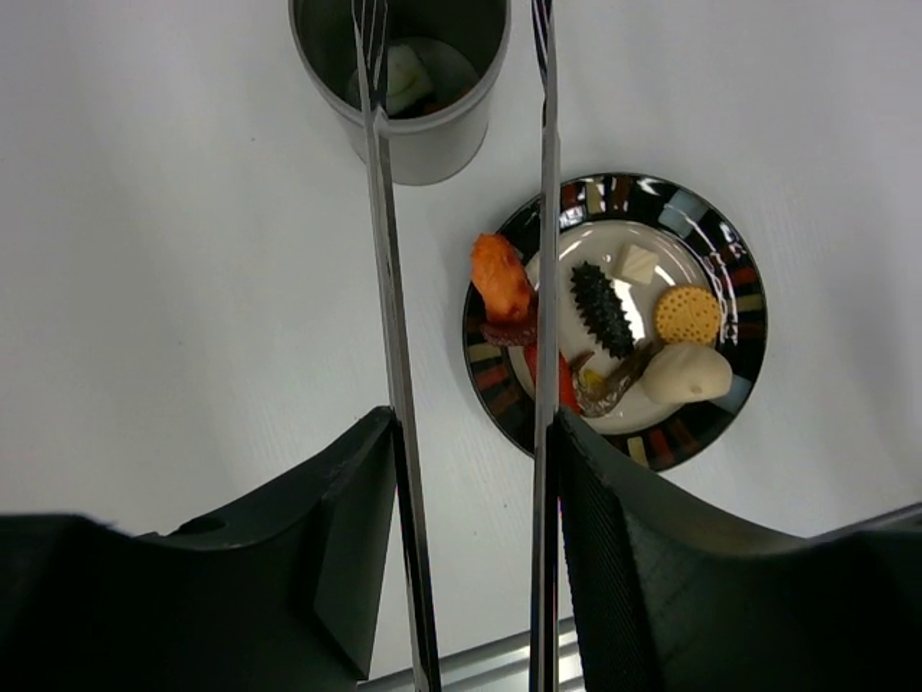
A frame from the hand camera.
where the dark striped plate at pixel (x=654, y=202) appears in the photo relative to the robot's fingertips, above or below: Above.
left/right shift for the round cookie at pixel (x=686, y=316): 15.7 cm to the right.
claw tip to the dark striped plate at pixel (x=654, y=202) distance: 31.3 cm.
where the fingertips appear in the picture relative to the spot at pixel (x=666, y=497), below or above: Above.
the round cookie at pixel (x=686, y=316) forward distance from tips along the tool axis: 20.3 cm.
